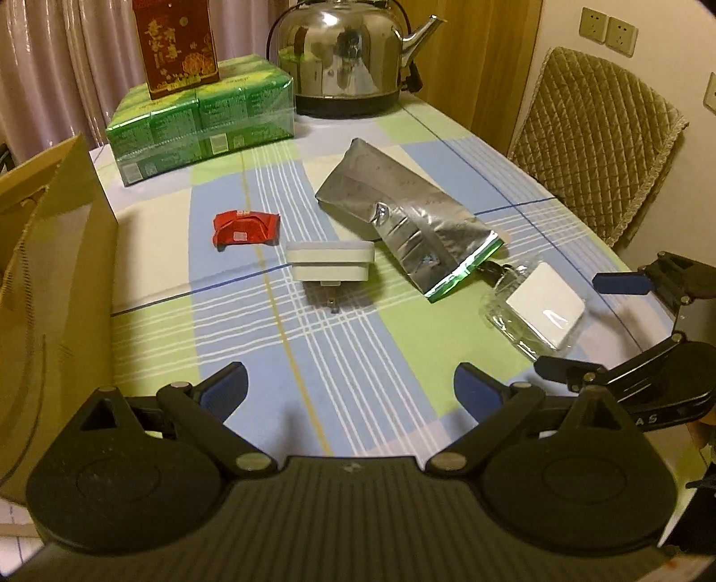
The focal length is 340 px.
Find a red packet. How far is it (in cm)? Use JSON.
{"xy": [245, 228], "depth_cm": 30.2}
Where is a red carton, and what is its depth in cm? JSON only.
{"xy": [177, 45], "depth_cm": 31.3}
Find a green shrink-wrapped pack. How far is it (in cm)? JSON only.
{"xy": [201, 119], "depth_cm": 36.6}
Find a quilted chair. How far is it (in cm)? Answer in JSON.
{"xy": [590, 148], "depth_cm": 61.5}
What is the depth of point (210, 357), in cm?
23.3
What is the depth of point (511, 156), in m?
0.860
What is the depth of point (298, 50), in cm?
43.6
